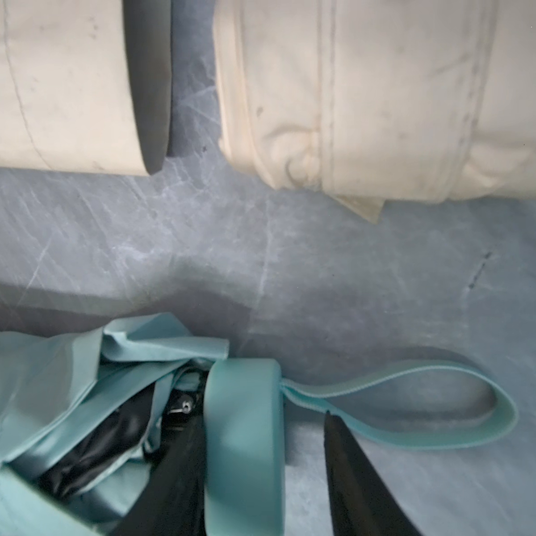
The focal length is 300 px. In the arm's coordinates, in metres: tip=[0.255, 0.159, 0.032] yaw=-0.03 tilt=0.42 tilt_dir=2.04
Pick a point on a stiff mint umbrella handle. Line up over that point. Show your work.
Stiff mint umbrella handle: at (246, 440)
Spot straight below the gripper: (269, 434)
Offset right in the picture ≈ -0.004 m
Offset up in the picture ≈ 0.006 m
Picture right, in the arm's axes = (cos(yaw), sin(yaw)) = (cos(-0.03), sin(-0.03)) = (1.000, -0.030)
Picture up, in the arm's axes = (-sin(yaw), cos(yaw)) = (0.030, 1.000)
Move = offset right * picture right + offset up * picture up = -0.004 * (1.000, -0.030) + 0.006 * (0.030, 1.000) = (-0.004, 0.006) m
Goal = tip + move = (0.255, 0.159) + (-0.004, 0.006) = (0.251, 0.165) m
Distance to move = sqrt((-0.004)^2 + 0.006^2) = 0.007 m
Lined up before moving (within 0.02 m)? 0.007 < 0.02, so yes
